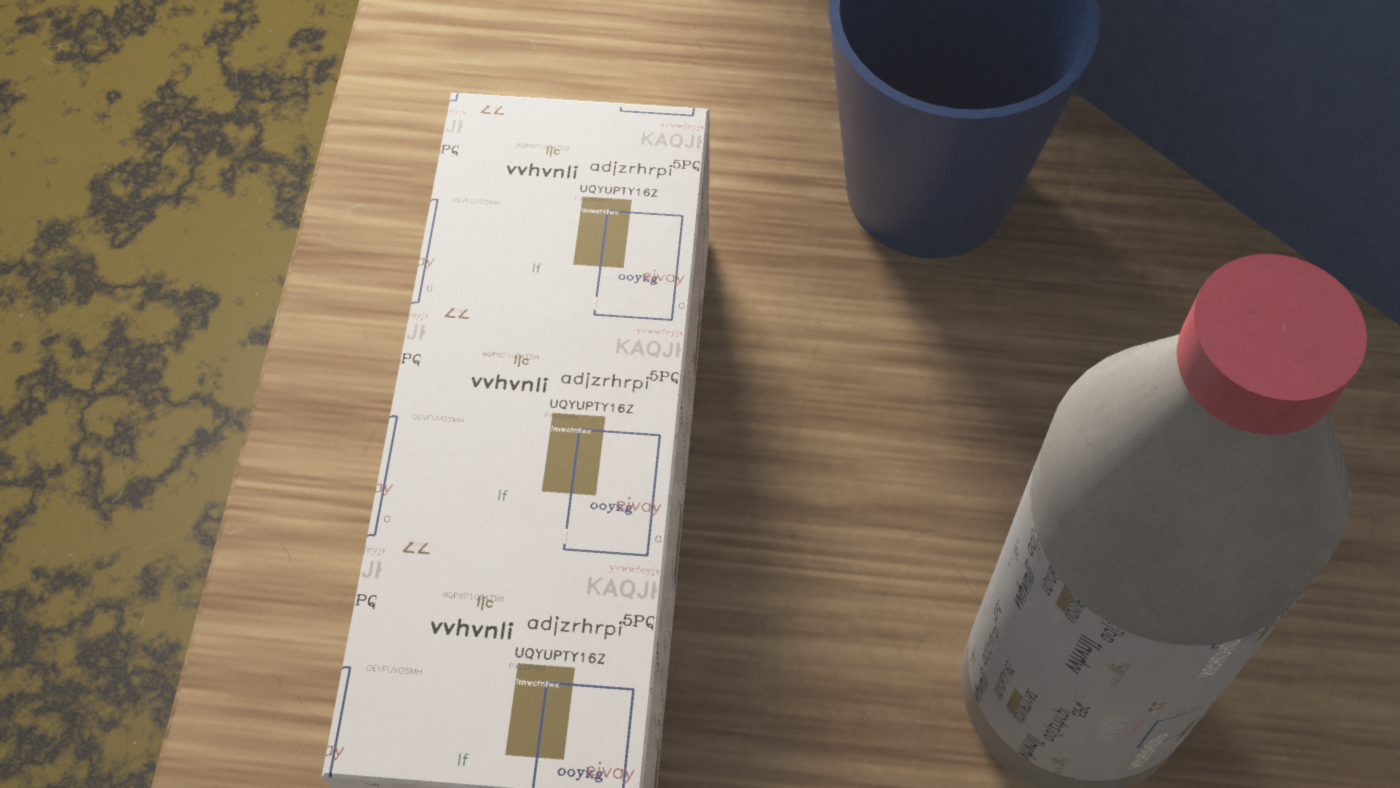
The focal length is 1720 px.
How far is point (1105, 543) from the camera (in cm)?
34.0
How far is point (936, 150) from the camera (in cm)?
47.5
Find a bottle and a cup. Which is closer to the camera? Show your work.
Bottle: pixel (1166, 529), depth ≈ 33.0 cm
Cup: pixel (940, 153), depth ≈ 47.6 cm
Compare the depths: 33.0 < 47.6
Closer to the camera: bottle
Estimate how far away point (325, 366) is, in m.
0.519
